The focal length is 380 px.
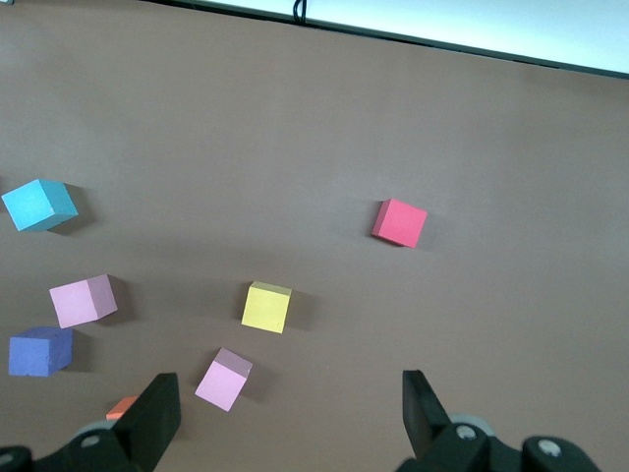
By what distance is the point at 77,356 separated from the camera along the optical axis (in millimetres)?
633

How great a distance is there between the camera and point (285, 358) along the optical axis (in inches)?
25.10

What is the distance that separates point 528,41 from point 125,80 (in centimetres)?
66.0

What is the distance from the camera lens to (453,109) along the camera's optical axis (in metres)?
0.624

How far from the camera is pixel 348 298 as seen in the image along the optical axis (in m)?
0.635

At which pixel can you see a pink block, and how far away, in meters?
(224, 381), 0.574 meters

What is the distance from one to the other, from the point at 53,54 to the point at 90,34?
68 mm

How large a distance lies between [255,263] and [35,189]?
344 millimetres

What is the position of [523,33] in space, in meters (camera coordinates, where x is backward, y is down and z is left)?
(-0.614, -0.332, -0.337)

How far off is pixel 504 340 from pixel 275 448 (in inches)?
16.94

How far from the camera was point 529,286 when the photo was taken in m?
0.637

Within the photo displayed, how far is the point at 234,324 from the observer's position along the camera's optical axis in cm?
63.4

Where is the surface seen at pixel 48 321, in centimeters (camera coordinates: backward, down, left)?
(-63.0, 14.0, 44.9)

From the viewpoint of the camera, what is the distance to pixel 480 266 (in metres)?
0.635

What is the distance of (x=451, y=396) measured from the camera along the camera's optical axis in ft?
2.111
